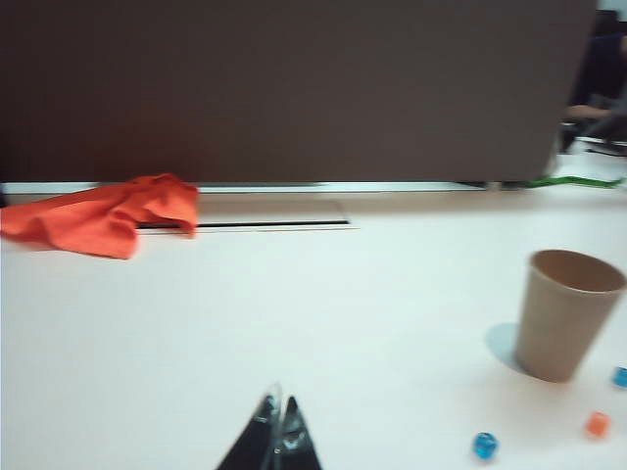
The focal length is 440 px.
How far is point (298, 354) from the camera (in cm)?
37.7
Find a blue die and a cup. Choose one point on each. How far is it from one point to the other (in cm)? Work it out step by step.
Blue die: pixel (485, 445), depth ≈ 29.3 cm
Cup: pixel (568, 314), depth ≈ 33.5 cm
Offset in the image plane ≈ 11.0 cm
Depth offset = 33.5 - 29.3 = 4.2 cm
Distance = √(offset in the image plane² + depth offset²) = √(11.0² + 4.2²) = 11.8 cm
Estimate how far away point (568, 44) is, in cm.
71.4
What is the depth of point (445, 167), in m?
0.77
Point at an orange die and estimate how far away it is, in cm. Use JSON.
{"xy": [596, 425], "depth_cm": 31.8}
